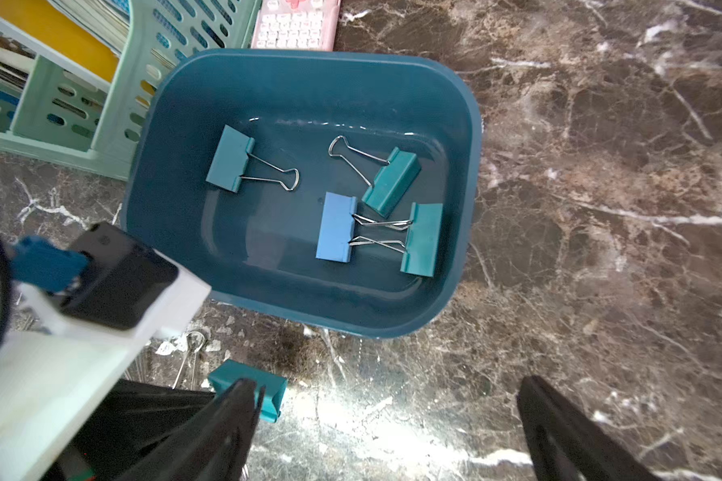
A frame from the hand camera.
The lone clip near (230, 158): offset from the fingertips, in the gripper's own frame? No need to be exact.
14 centimeters left, 4 centimeters up, 19 centimeters forward

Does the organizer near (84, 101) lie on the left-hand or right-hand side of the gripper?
Left

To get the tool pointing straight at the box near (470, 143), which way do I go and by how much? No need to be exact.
5 centimeters right, 6 centimeters up

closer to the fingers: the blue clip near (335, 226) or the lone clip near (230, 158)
The blue clip

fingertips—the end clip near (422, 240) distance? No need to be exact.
12 centimeters

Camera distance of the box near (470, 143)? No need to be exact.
16 centimeters

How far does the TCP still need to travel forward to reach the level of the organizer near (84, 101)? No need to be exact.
19 centimeters

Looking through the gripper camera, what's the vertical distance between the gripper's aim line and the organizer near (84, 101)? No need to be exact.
8 centimeters up

